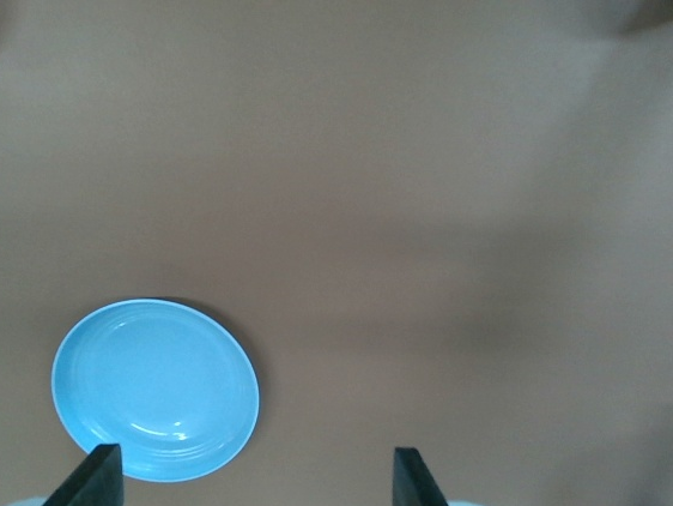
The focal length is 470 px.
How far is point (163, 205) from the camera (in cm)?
40.9
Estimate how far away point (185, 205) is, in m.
0.409
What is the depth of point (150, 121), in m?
0.388
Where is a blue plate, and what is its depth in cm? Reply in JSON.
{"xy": [152, 378], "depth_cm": 45.9}
